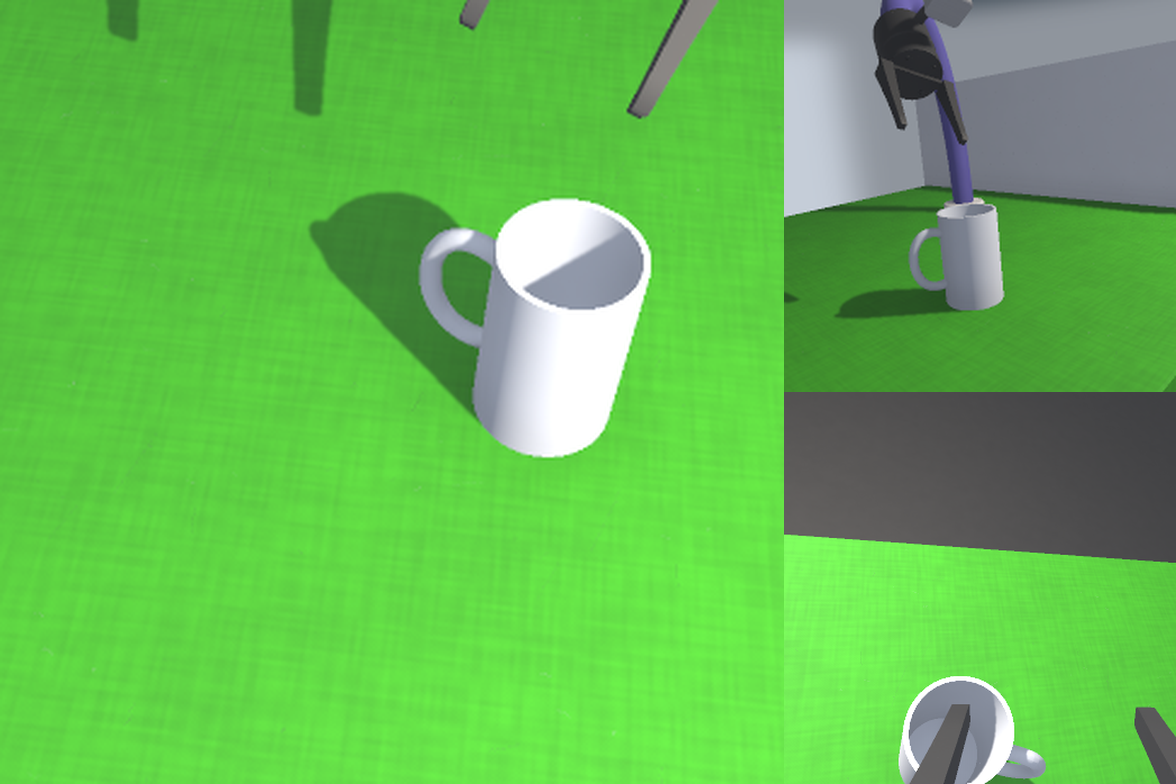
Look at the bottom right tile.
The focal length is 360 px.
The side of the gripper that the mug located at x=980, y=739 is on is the left.
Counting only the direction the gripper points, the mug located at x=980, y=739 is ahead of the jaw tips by 4.7in.
